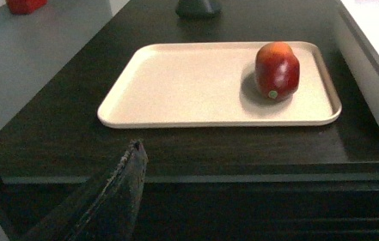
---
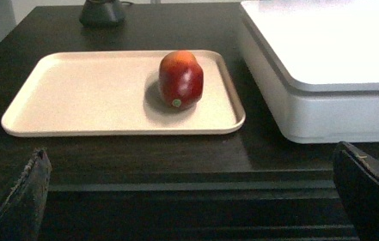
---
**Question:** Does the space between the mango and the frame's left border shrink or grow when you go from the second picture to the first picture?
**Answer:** Grow.

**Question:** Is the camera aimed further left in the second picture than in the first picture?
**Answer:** No.

